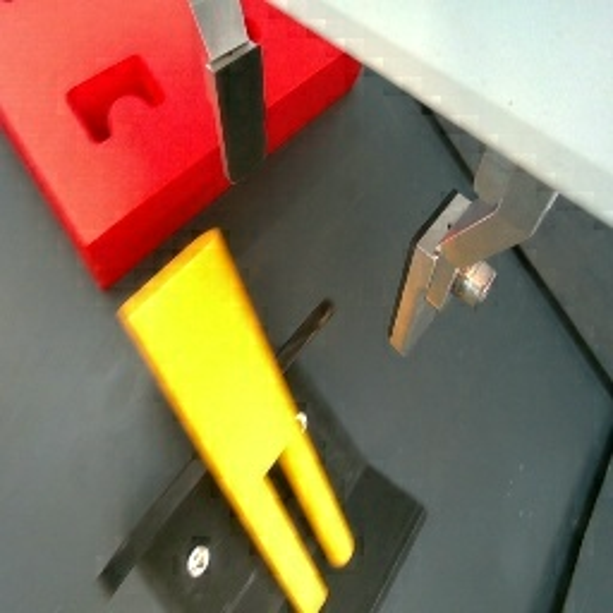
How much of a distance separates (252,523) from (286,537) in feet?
0.07

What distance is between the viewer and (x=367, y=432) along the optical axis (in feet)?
0.80

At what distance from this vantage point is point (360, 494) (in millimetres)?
223

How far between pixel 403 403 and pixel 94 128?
231 mm

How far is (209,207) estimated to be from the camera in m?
0.25

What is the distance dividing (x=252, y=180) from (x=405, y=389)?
153mm

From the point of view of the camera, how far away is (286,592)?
185 mm

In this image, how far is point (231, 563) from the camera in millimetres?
196

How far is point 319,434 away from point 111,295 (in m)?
0.14

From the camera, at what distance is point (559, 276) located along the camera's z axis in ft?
1.03

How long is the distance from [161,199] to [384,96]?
21.4 cm

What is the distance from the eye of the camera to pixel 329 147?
289 millimetres

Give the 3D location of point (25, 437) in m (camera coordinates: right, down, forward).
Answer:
(-0.138, 0.049, 0.186)

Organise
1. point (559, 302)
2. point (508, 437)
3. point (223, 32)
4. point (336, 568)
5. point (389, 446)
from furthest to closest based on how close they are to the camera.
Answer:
1. point (559, 302)
2. point (508, 437)
3. point (389, 446)
4. point (336, 568)
5. point (223, 32)

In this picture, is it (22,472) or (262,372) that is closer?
(262,372)

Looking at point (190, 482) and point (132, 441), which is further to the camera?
point (132, 441)

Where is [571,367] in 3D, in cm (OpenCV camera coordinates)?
(23.3, 3.9, 31.7)

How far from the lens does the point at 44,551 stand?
0.585ft

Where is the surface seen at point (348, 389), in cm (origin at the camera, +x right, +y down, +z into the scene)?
(3.3, 4.1, 24.8)

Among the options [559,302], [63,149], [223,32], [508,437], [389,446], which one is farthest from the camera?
[559,302]

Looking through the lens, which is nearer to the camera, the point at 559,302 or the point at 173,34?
the point at 173,34

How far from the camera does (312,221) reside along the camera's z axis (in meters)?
0.27

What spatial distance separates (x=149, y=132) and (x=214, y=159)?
3.5 centimetres
